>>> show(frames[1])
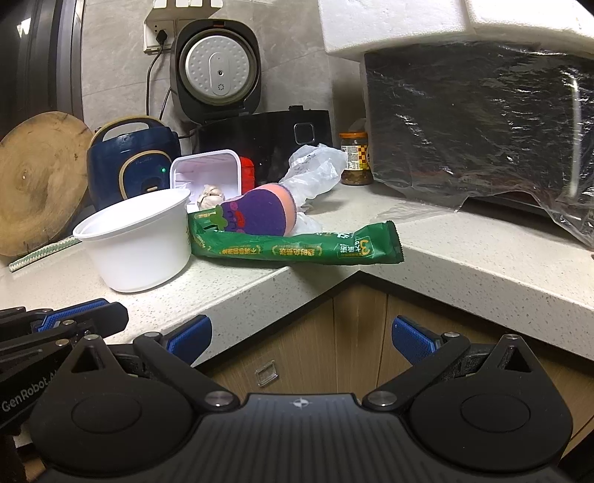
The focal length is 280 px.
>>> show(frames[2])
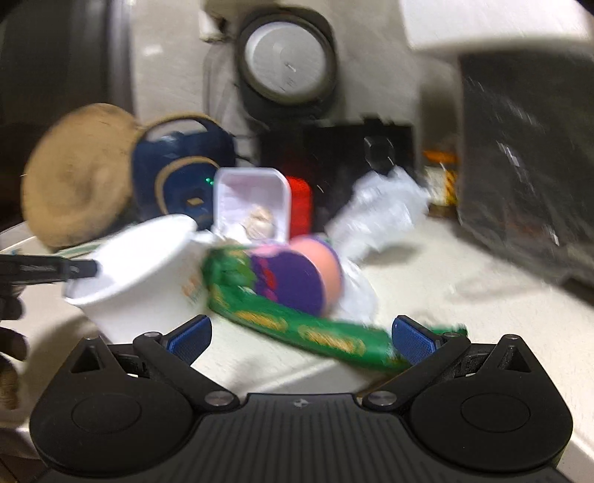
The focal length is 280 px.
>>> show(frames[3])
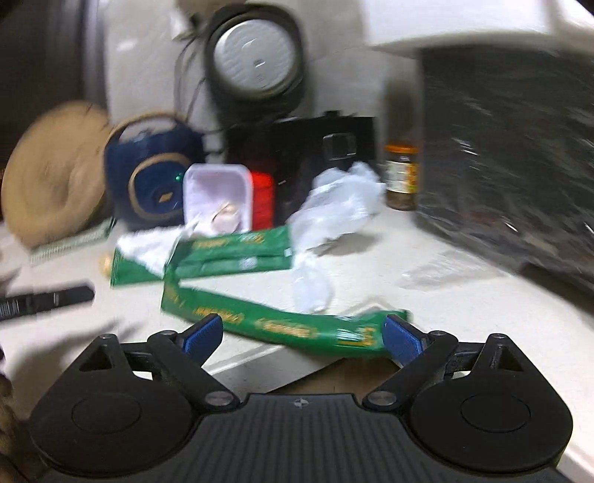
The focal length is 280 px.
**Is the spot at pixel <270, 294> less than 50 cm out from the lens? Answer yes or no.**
yes

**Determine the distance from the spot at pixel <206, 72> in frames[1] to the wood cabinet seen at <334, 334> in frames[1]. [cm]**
In the real scene, the spot at pixel <206, 72> in frames[1] and the wood cabinet seen at <334, 334> in frames[1] are separated by 69.3 cm, point to point.

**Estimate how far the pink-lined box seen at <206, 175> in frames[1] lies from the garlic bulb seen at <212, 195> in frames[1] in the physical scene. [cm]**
Measured point to point, the garlic bulb seen at <212, 195> in frames[1] and the pink-lined box seen at <206, 175> in frames[1] are 4.3 cm apart.

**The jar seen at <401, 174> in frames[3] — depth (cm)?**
From the lens, the jar seen at <401, 174> in frames[3] is about 45.2 cm away.

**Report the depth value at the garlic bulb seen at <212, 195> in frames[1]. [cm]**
The estimated depth of the garlic bulb seen at <212, 195> in frames[1] from the camera is 46.6 cm.

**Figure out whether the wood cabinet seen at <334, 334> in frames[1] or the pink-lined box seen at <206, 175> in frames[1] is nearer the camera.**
Checking the pink-lined box seen at <206, 175> in frames[1] against the wood cabinet seen at <334, 334> in frames[1], the one with less depth is the wood cabinet.

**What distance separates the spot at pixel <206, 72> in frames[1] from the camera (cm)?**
From the lens, the spot at pixel <206, 72> in frames[1] is about 58.6 cm away.

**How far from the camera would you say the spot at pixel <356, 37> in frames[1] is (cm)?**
Measured from the camera, the spot at pixel <356, 37> in frames[1] is 34.6 cm away.

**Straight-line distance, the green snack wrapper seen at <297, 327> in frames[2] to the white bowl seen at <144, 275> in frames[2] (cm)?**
The estimated distance from the white bowl seen at <144, 275> in frames[2] to the green snack wrapper seen at <297, 327> in frames[2] is 12.2 cm.

